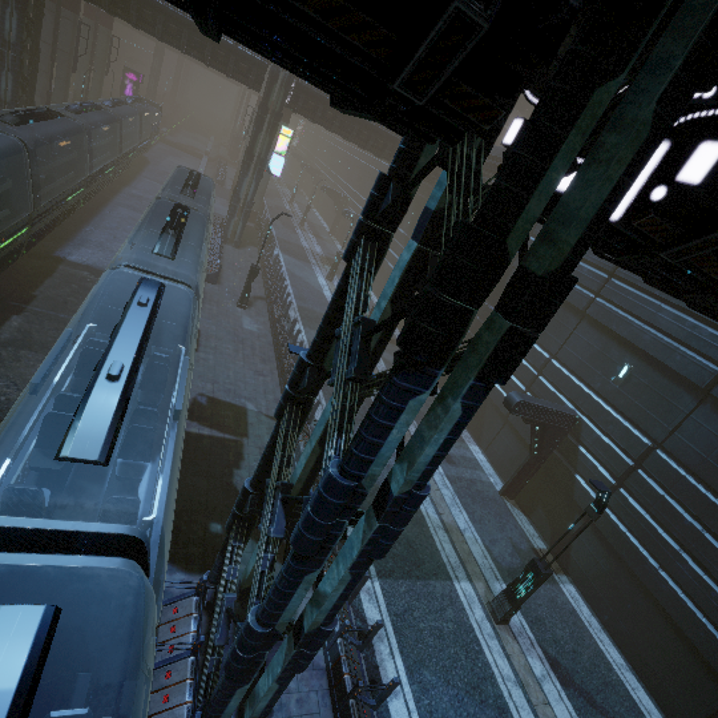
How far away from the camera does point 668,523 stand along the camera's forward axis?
43.8 ft

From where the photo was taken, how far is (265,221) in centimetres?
4063

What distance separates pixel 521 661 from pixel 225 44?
33.0 metres

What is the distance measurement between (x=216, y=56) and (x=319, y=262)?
17.0 metres

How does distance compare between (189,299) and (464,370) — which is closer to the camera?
(464,370)

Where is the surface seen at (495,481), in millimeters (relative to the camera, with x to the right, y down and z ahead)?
(6411, 5803, 19667)

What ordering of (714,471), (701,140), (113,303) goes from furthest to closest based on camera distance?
(714,471), (113,303), (701,140)

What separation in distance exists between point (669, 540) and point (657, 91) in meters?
14.7

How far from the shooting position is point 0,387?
45.1 feet

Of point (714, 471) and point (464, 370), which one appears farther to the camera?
point (714, 471)

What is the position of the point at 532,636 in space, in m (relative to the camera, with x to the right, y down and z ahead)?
(5.37, 8.58, 12.74)

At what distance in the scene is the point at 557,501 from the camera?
1724 cm

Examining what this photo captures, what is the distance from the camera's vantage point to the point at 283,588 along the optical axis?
222 inches

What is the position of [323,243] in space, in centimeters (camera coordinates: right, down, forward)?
(-384, -1254, 4726)

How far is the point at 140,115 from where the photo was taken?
1597 inches

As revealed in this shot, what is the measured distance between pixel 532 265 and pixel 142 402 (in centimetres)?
808

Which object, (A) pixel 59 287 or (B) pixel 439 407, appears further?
(A) pixel 59 287

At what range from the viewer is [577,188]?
3842 mm

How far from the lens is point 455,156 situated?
455 centimetres

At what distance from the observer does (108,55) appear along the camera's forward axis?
1614 inches

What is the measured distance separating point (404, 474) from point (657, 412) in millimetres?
13919

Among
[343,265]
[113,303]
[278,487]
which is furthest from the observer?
[343,265]

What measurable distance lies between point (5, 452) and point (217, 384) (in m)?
6.68
